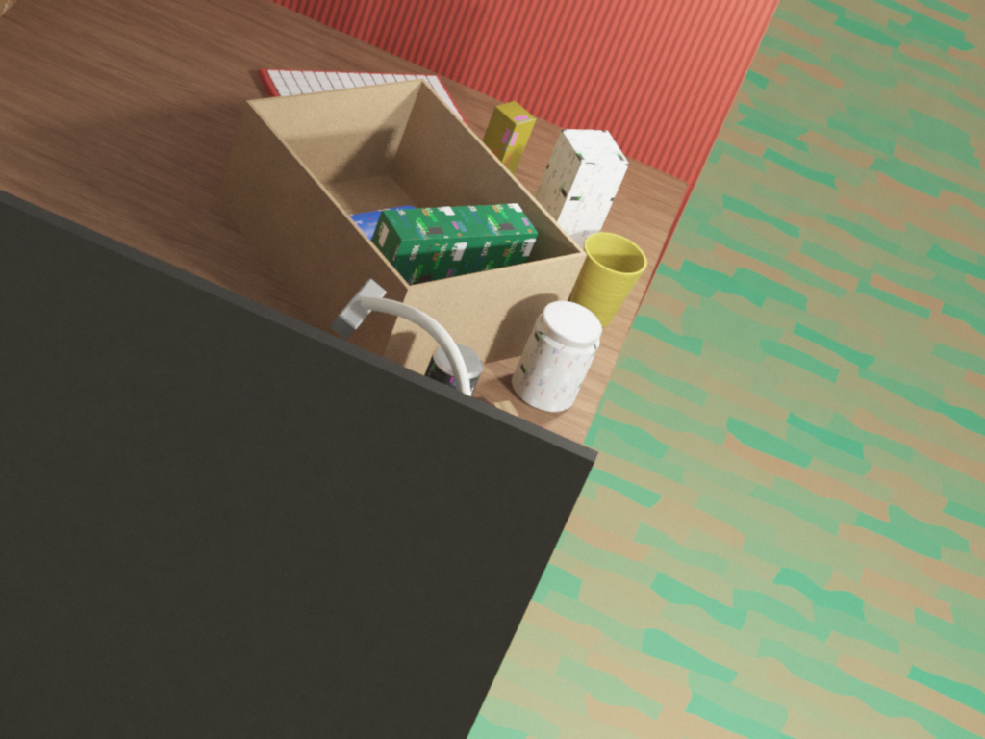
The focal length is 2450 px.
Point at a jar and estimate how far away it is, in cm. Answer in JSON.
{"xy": [557, 356], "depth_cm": 318.9}
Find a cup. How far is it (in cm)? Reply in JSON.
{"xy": [607, 274], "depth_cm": 336.1}
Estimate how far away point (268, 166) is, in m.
3.264
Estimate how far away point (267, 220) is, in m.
3.288
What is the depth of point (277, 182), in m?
3.254
